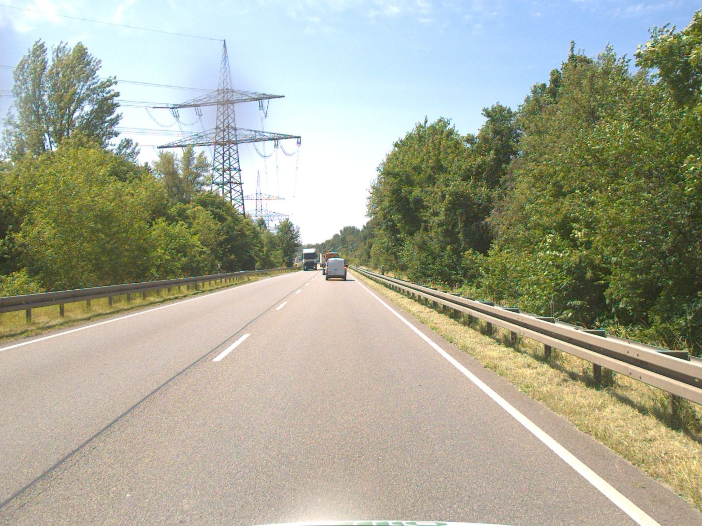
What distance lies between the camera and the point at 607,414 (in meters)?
7.00

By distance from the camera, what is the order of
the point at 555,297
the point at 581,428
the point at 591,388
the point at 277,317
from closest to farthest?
the point at 581,428, the point at 591,388, the point at 555,297, the point at 277,317

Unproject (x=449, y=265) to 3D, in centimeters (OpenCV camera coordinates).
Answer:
(595, 17, 4266)

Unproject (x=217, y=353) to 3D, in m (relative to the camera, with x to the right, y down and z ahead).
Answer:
(-2.22, 1.44, 11.86)

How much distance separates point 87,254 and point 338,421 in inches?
1052

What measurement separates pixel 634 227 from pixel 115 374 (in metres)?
12.2

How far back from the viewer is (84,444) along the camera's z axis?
5903 mm

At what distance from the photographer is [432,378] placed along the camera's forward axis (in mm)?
9406

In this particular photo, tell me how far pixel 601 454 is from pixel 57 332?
41.1ft

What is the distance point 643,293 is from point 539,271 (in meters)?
3.31

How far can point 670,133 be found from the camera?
12.8m

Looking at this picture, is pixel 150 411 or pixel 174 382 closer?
pixel 150 411

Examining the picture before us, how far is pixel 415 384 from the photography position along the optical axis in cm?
903

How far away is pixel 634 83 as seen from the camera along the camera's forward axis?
15879 millimetres

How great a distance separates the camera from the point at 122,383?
350 inches

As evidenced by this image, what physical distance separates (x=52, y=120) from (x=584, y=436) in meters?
62.2

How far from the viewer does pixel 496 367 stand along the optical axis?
10.3 meters

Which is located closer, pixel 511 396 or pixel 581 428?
pixel 581 428

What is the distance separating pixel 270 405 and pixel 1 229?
2952cm

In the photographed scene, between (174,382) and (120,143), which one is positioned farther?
(120,143)

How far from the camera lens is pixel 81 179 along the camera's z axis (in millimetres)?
29140

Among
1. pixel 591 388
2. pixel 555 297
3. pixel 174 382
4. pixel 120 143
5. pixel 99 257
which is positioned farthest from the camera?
pixel 120 143

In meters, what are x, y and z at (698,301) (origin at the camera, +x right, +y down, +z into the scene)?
(6.80, 0.71, 13.84)
